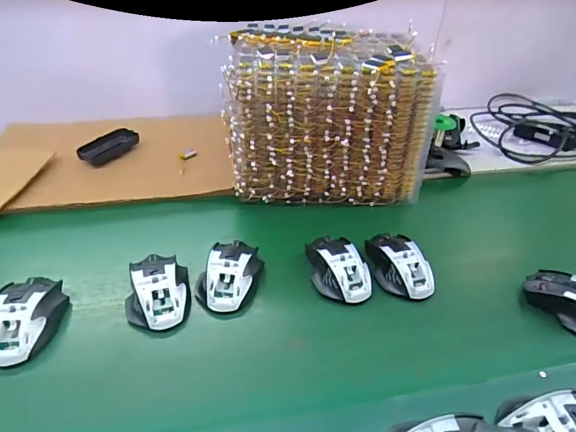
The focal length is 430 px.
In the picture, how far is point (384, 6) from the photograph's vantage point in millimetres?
1012

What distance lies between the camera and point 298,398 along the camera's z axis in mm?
465

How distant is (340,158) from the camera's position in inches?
26.55

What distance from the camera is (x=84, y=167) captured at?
30.23 inches

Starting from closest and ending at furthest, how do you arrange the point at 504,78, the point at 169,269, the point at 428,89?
the point at 169,269 → the point at 428,89 → the point at 504,78

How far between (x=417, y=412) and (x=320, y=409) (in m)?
0.10

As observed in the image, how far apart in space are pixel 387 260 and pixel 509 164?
0.46 metres

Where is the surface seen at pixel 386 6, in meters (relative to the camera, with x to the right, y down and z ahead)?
(0.232, -0.493, 1.011)

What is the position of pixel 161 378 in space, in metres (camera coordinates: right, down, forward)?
(-0.137, 0.176, 0.465)

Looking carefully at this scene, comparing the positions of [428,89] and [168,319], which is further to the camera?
[428,89]

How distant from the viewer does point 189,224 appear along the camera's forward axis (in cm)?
65.6

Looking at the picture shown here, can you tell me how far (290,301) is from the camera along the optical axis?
1.805 feet

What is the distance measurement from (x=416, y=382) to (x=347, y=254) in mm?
174

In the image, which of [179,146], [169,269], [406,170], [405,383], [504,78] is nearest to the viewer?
[405,383]

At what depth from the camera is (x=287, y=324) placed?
0.53 metres

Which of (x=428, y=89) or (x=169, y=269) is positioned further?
(x=428, y=89)

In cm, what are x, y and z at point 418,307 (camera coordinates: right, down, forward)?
(16.6, 11.7, 54.8)

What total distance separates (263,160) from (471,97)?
2.232 ft

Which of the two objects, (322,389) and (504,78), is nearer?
(322,389)

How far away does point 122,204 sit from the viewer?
67.3 centimetres

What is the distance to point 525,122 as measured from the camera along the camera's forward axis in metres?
0.99

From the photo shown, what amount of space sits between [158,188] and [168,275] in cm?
27.5

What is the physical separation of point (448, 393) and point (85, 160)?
68.4 cm
